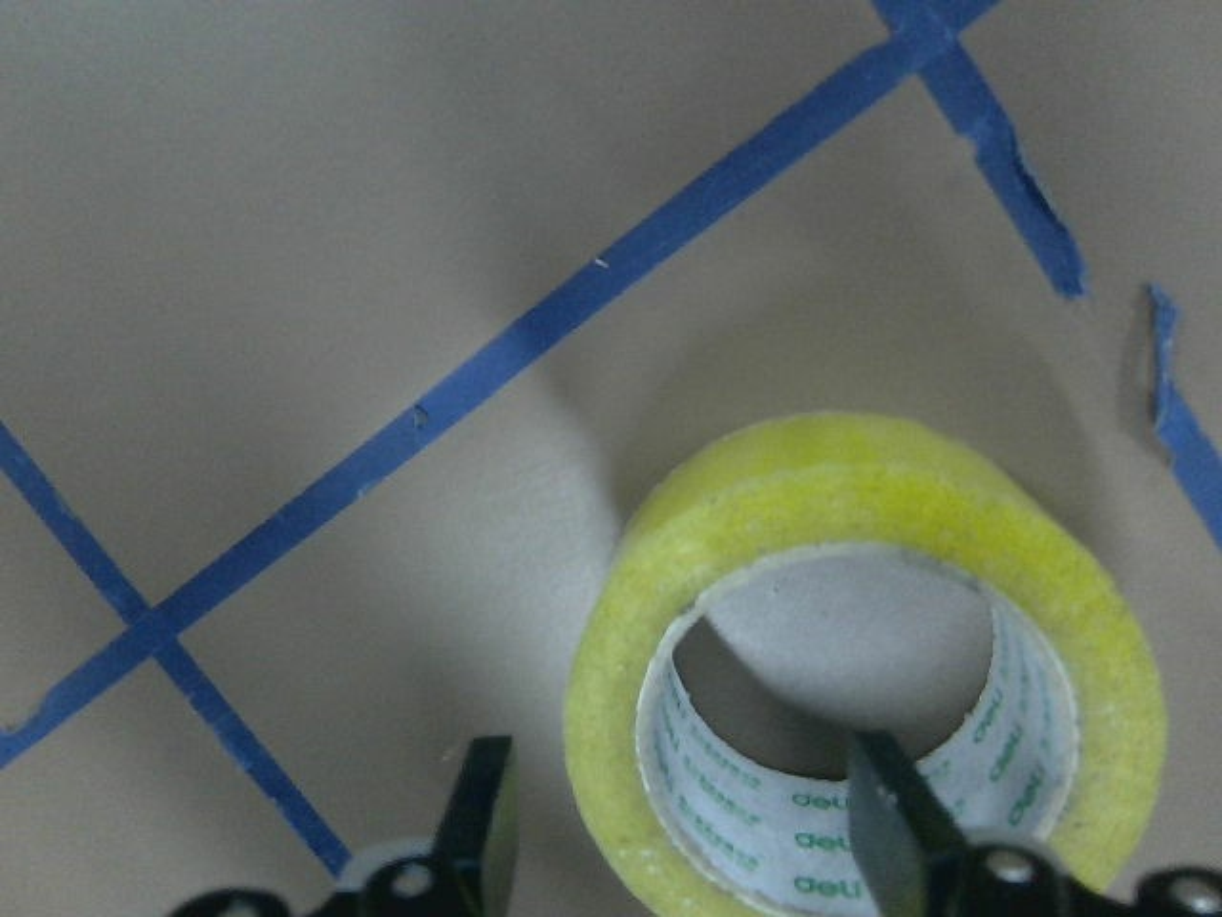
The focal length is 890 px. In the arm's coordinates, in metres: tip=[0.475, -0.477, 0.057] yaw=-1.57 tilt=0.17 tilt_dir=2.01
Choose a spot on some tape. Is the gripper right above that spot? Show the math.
Tape: pixel (825, 501)
Where the gripper would land: (702, 654)
Gap right in the image ≈ 0.025 m
Gap up in the image ≈ 0.051 m
Image right, in the arm's axes = (cos(yaw), sin(yaw)) = (cos(-1.57), sin(-1.57)) = (0.001, -1.000)
Image up, in the arm's axes = (-sin(yaw), cos(yaw)) = (1.000, 0.001)
Move = gap right * image right + gap up * image up = 0.025 * (0.001, -1.000) + 0.051 * (1.000, 0.001) = (0.051, -0.025) m
New position = tip + move = (0.475, -0.477) + (0.051, -0.025) = (0.526, -0.502) m
Distance to move = sqrt(0.051^2 + (-0.025)^2) = 0.057 m
Lined up (within 0.02 m)? 0.057 >= 0.02, so no
